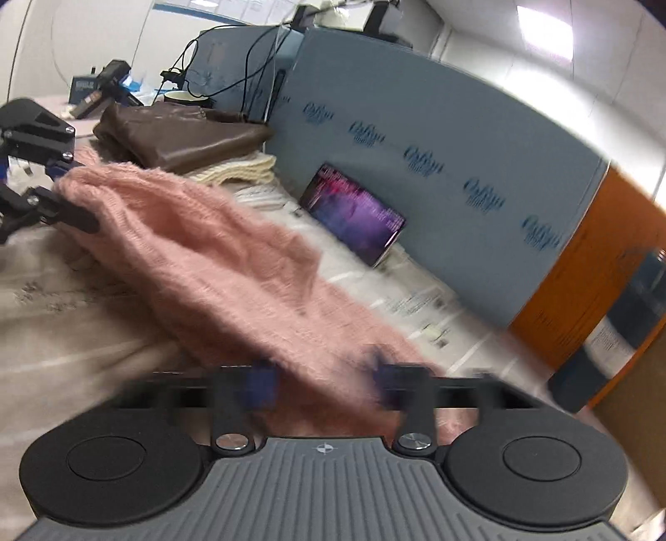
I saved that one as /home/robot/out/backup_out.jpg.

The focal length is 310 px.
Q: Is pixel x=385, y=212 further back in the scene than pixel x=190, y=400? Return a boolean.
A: true
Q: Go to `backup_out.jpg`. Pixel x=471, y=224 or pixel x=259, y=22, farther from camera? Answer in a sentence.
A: Pixel x=259, y=22 is deeper.
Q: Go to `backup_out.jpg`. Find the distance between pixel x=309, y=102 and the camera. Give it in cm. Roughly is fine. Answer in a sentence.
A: It's roughly 40 cm from the lens.
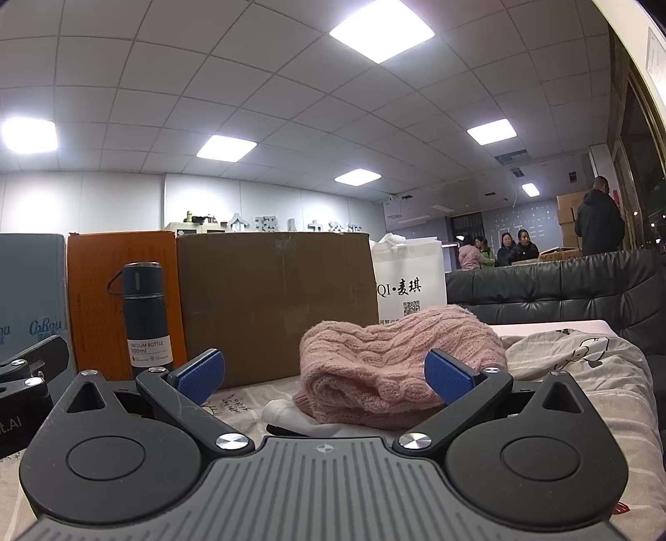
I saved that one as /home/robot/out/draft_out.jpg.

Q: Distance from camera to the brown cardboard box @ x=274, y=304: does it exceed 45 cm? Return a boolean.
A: true
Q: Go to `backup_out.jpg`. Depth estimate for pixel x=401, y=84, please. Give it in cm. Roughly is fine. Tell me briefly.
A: Maybe 33 cm.
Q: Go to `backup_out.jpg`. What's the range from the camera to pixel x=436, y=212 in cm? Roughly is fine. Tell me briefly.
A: Looks like 36 cm.
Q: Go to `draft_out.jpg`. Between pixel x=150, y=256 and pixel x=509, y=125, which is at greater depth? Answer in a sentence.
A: The more distant is pixel x=509, y=125.
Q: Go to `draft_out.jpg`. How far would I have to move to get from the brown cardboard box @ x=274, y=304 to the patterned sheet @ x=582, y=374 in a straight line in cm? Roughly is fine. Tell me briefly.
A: Around 51 cm.
